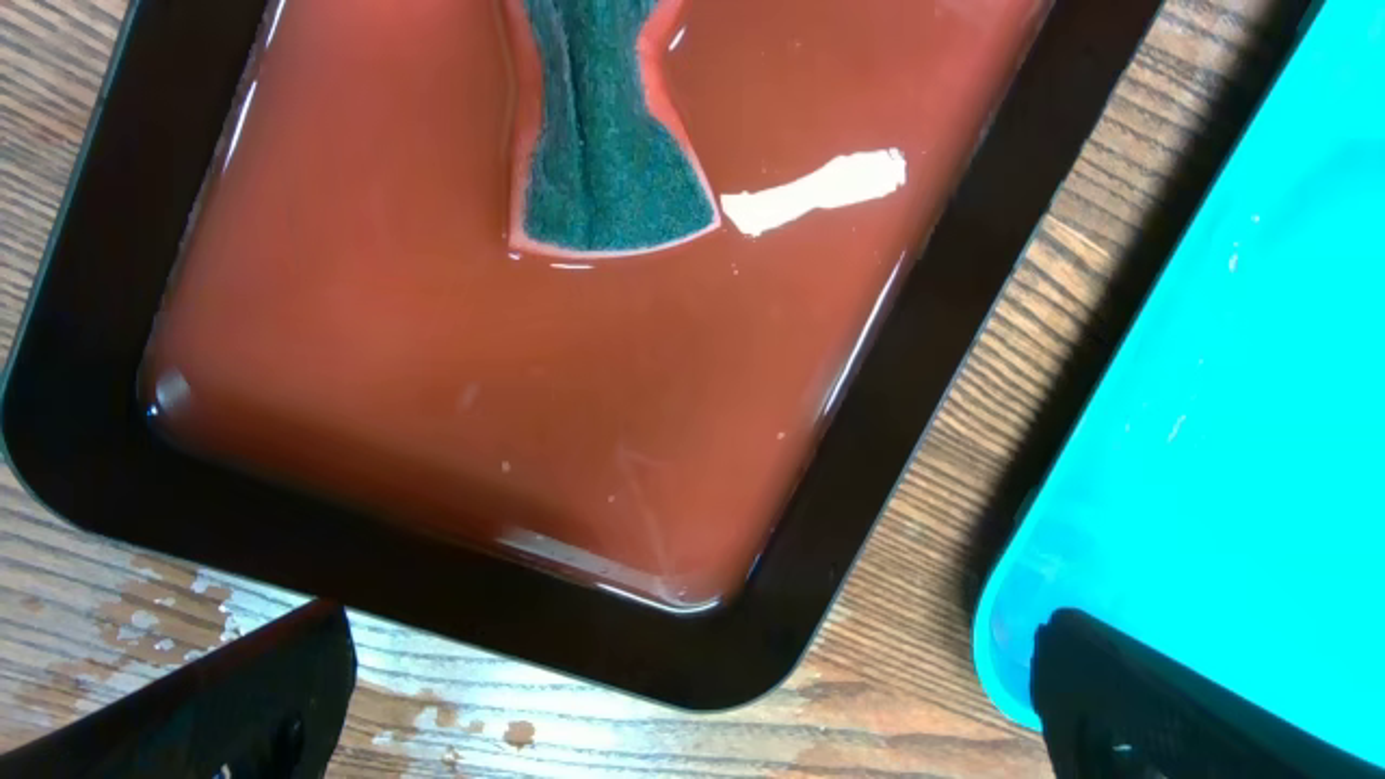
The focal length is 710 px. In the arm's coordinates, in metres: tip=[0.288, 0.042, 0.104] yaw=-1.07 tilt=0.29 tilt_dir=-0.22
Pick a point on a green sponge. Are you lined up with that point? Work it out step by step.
Green sponge: at (609, 172)
Spot straight below the gripper: (615, 418)
Gap right in the picture ≈ -0.003 m
Gap up in the picture ≈ 0.065 m
Picture right, in the arm's axes = (cos(yaw), sin(yaw)) = (cos(-1.07), sin(-1.07)) = (0.480, -0.877)
Picture up, in the arm's axes = (-sin(yaw), cos(yaw)) = (0.877, 0.480)
Move = gap right · picture right + gap up · picture up = -0.003 · (0.480, -0.877) + 0.065 · (0.877, 0.480) = (0.056, 0.034) m
Target = tip + move = (0.288, 0.042) + (0.056, 0.034) = (0.344, 0.076) m
Distance to move = √(0.056² + 0.034²) = 0.066 m
Lined up (within 0.02 m)? 0.066 ≥ 0.02, so no
